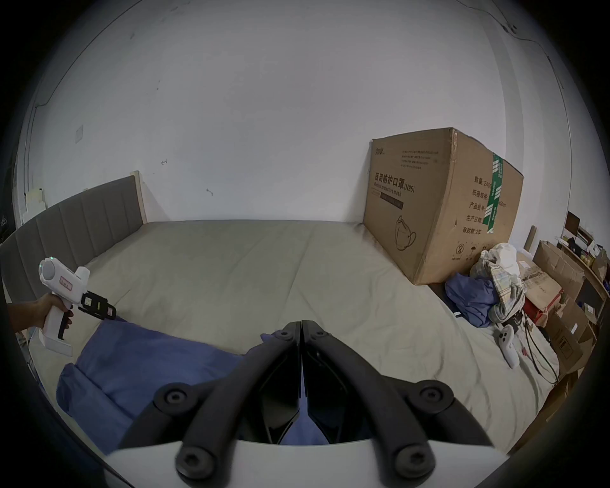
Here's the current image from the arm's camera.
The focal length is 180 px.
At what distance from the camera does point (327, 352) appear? 72 mm
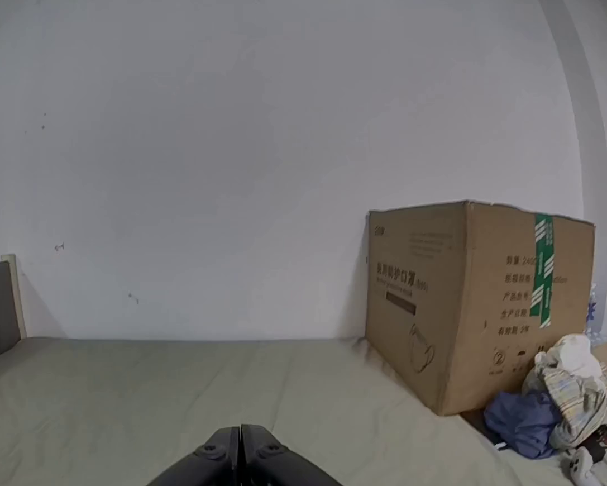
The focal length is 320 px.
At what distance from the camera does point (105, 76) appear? 1058 mm
